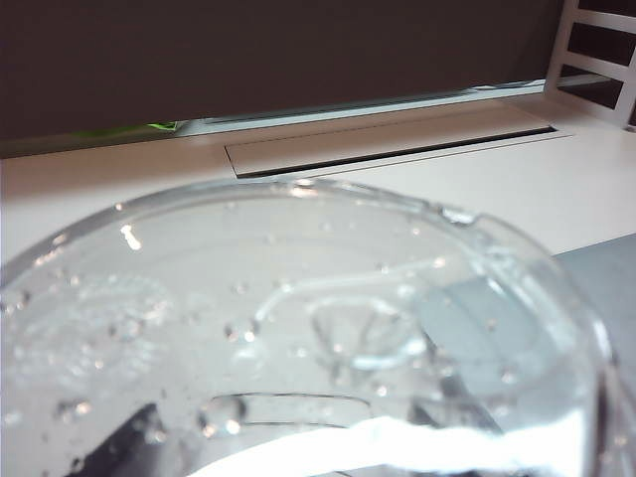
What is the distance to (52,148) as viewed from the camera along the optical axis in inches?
19.24

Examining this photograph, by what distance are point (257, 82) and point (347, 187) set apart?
0.204 meters

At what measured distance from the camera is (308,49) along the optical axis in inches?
20.13

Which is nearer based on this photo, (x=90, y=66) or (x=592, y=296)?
(x=592, y=296)

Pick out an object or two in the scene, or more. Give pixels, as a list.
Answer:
- lid [298,328]

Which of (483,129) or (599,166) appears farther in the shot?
(483,129)

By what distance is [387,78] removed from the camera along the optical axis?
56.0 centimetres

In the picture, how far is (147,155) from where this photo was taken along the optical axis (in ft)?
1.568

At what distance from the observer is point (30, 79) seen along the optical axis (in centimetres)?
44.3

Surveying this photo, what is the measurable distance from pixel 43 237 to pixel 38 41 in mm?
212

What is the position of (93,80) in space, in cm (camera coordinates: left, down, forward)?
(23.7, -16.2, 46.2)

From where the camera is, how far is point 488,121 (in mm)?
557

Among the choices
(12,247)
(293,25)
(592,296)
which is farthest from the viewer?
(293,25)

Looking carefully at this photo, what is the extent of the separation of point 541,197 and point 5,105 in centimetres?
51.7

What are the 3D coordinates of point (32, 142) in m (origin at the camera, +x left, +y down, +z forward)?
(0.312, -0.103, 0.480)

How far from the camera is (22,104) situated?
1.487 feet

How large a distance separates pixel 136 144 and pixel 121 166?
0.060 meters

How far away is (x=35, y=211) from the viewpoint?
0.379 meters
